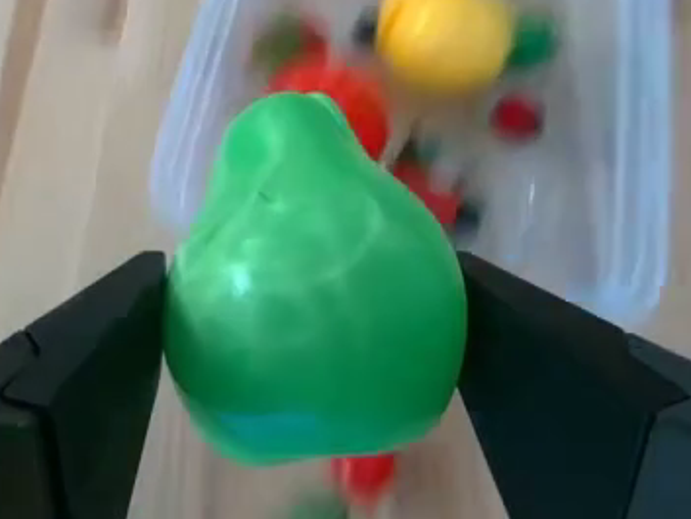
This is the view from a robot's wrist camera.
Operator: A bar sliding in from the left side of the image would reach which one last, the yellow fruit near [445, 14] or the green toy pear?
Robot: The yellow fruit.
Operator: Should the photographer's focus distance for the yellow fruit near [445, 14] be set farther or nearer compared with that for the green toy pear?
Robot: Farther.
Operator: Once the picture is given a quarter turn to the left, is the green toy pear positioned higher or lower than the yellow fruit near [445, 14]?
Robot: Lower.
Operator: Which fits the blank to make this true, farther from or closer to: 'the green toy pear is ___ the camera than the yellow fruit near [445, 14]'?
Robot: Closer to.
